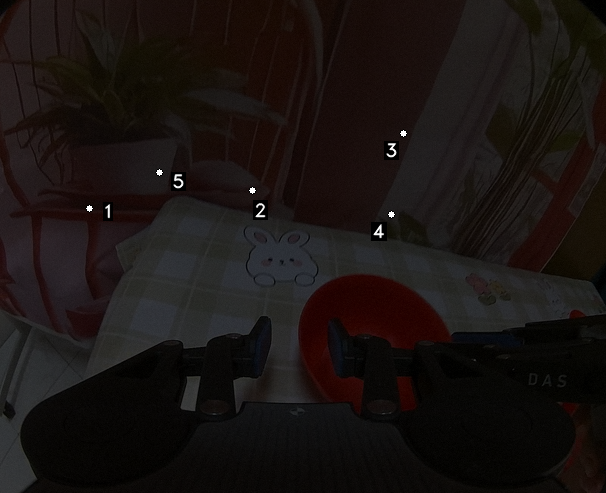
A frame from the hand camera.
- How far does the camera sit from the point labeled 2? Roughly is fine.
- 0.37 metres.
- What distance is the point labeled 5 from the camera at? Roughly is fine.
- 0.32 metres.
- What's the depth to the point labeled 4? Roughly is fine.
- 0.41 metres.
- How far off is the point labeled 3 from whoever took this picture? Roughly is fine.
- 0.30 metres.
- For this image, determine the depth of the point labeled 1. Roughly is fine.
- 0.33 metres.
